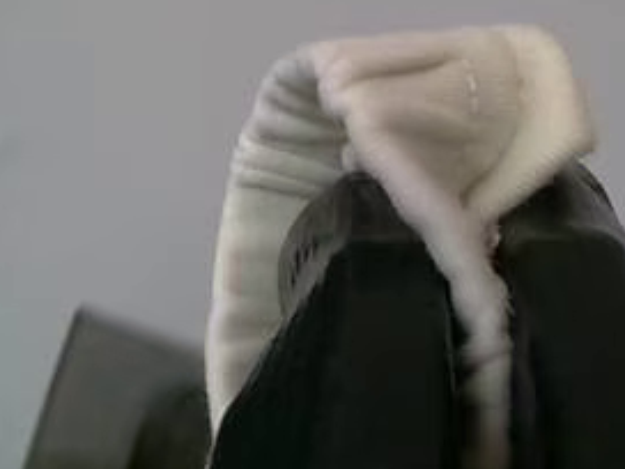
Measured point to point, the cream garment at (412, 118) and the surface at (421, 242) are 0.015 m apart.
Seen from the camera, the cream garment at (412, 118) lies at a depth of 0.080 m.
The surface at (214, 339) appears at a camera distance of 0.104 m.
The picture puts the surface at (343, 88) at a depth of 0.083 m.
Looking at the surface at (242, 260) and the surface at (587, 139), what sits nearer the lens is the surface at (587, 139).
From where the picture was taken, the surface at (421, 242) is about 0.070 m away.
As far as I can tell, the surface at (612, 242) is 0.071 m from the camera.
